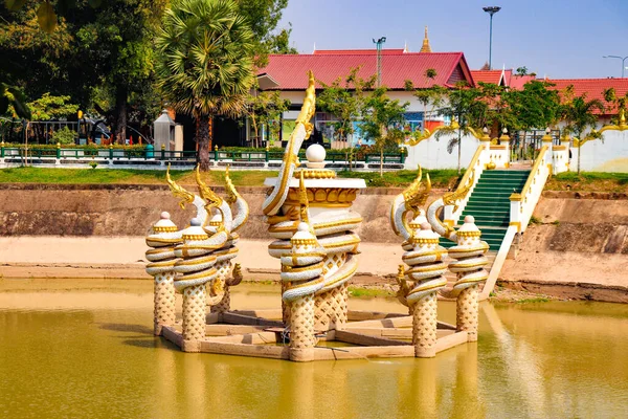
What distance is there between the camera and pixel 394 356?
21375mm

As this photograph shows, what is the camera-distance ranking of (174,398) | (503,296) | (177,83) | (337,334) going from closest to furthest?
(174,398) < (337,334) < (503,296) < (177,83)

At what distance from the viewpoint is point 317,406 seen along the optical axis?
17484 mm

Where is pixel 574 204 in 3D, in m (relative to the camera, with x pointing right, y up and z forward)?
(8.85, 0.16, 36.19)

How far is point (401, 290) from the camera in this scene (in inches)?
902

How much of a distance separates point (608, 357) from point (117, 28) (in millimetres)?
36925

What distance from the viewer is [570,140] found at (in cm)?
4453

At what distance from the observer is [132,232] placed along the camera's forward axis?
38.3 metres

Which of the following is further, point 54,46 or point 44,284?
point 54,46

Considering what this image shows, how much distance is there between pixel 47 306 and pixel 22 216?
11798mm

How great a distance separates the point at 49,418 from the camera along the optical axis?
16719 mm

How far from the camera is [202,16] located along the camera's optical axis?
42.2 metres

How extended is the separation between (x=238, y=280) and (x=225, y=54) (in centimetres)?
2035

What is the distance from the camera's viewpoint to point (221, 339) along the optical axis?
22.3 metres

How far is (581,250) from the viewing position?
33094 millimetres

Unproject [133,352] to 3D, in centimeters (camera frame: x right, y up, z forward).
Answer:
(-370, -293, 2183)

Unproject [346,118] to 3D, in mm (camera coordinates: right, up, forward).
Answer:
(1461, 4012, 47156)

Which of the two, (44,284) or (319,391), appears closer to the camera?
(319,391)

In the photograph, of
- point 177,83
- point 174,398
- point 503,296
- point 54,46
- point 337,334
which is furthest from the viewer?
point 54,46

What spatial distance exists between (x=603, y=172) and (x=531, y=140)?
44.4 feet

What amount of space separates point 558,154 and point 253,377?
23.6 metres

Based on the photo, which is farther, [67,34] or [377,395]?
[67,34]

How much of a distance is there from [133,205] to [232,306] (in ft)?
41.5
